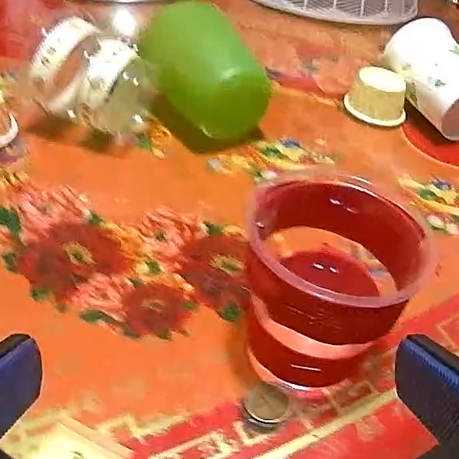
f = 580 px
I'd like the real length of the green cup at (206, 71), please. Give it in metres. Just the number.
0.102

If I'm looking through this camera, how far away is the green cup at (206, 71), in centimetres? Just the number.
35.3

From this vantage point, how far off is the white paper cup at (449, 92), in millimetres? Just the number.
392

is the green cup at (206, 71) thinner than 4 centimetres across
nope

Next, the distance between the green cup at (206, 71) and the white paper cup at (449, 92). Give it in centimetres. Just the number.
17.8

